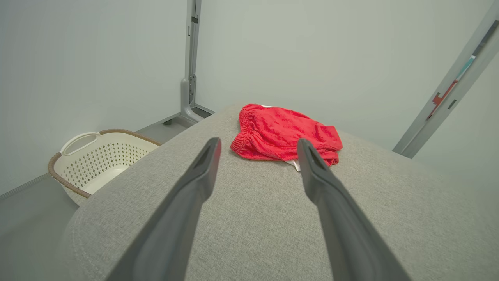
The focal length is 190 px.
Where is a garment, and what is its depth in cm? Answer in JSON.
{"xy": [284, 134], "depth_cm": 35.0}
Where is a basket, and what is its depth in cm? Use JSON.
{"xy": [98, 156], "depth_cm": 63.9}
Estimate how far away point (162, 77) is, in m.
0.78
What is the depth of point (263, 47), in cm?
79.6
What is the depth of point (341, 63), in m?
0.70
